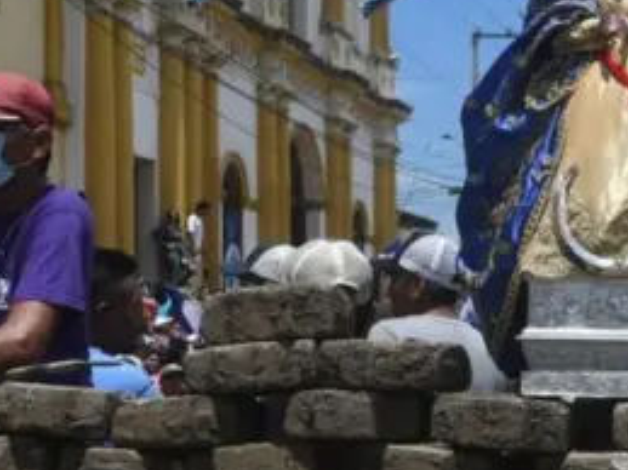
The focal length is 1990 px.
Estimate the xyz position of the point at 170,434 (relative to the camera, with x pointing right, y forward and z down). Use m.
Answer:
(-0.32, 4.47, 0.45)

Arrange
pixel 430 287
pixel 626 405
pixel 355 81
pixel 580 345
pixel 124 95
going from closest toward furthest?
pixel 626 405 < pixel 580 345 < pixel 430 287 < pixel 124 95 < pixel 355 81

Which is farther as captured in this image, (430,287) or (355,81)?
(355,81)

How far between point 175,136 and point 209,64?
1.83 meters

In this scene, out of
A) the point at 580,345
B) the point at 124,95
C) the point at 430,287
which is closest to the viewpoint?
the point at 580,345

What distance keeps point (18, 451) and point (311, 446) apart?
2.20 feet

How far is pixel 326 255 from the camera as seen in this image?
7.34m

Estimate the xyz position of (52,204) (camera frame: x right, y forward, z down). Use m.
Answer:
(-0.62, 4.78, -0.07)

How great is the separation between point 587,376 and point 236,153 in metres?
24.9

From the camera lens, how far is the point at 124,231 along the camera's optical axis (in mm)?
24912

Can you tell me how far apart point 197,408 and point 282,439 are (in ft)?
0.69

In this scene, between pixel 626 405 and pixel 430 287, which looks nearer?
pixel 626 405

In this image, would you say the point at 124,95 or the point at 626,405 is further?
the point at 124,95

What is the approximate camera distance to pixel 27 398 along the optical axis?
4.49 meters

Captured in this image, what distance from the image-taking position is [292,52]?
3224 cm

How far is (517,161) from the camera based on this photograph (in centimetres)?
589

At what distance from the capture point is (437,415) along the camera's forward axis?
430cm

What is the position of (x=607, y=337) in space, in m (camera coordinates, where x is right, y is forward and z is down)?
(0.79, 5.30, 0.28)

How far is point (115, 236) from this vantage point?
24606mm

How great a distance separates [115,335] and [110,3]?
17852 millimetres

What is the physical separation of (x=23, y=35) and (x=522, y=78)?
17336mm

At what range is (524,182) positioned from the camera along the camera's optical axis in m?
5.78

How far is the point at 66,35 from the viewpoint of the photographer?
77.9 feet
